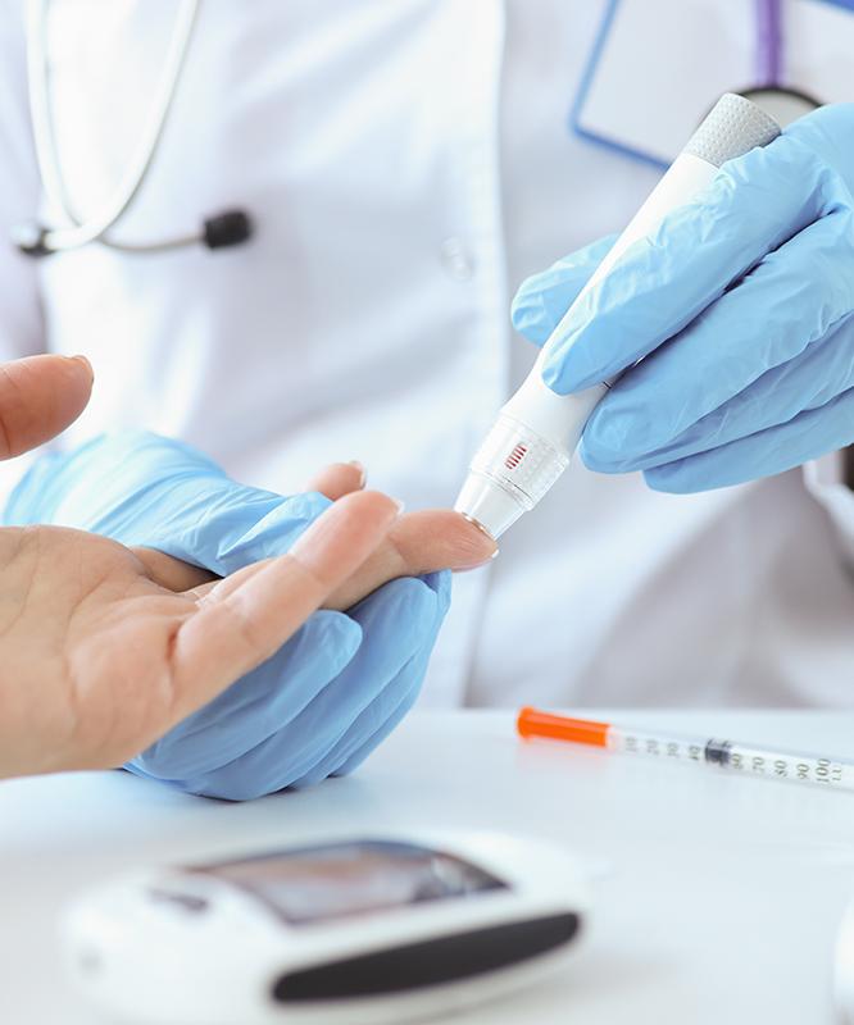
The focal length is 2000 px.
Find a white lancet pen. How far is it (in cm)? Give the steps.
Position in the image: (554, 415)
Endpoints: (477, 523), (743, 96)
Apparent size = sqrt((743 - 477)**2 + (523 - 96)**2) = 503 px
Physical size ~ 11.0 cm
Distance = focal length * physical size / apparent size = 2000 * 11.0 / 503 = 43.7 cm
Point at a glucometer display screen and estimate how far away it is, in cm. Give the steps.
Position in the image: (353, 879)
Endpoints: (191, 871), (504, 882)
Apparent size = sqrt((504 - 191)**2 + (882 - 871)**2) = 313 px
Physical size ~ 4.8 cm
Distance = focal length * physical size / apparent size = 2000 * 4.8 / 313 = 30.7 cm
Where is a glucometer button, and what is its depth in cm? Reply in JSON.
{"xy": [180, 900], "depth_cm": 29.6}
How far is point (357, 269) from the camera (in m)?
0.580
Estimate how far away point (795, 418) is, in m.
0.484
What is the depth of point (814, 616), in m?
0.581
